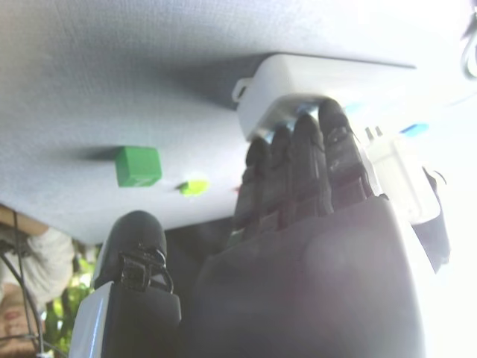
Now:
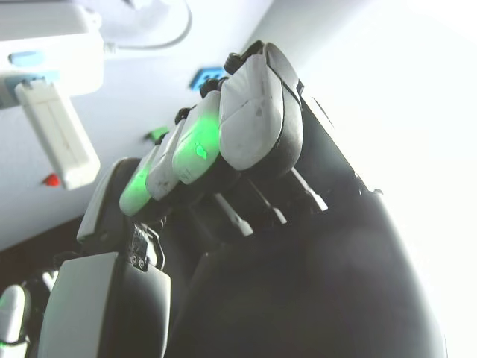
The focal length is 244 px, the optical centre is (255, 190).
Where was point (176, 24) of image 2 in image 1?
[432, 94]
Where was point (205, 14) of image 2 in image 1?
[457, 89]
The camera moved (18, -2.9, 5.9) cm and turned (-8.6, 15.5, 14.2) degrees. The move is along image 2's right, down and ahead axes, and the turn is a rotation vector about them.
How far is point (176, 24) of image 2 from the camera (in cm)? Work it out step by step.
Match in image 1: (432, 94)
Lens distortion: small
Without the rotation = (432, 94) rotated by (8.6, -15.5, -14.2) degrees = (326, 34)
Disparity in x = 326 − 176 = 150 px
Pixels from centre = 326 − 255 = 71 px
Depth = (focal length × move right − pixels from centre × move ahead) ÷ disparity = (244 × 18 − 71 × 5.9) ÷ 150 = (4392 − 418.9) ÷ 150 = 3973.1 ÷ 150 = 26.5 cm
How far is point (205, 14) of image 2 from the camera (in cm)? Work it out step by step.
Match in image 1: (457, 89)
Lens distortion: small
Without the rotation = (457, 89) rotated by (8.6, -15.5, -14.2) degrees = (345, 26)
Disparity in x = 345 − 205 = 140 px
Pixels from centre = 345 − 255 = 90 px
Depth = (focal length × move right − pixels from centre × move ahead) ÷ disparity = (244 × 18 − 90 × 5.9) ÷ 140 = (4392 − 531) ÷ 140 = 3861 ÷ 140 = 27.6 cm
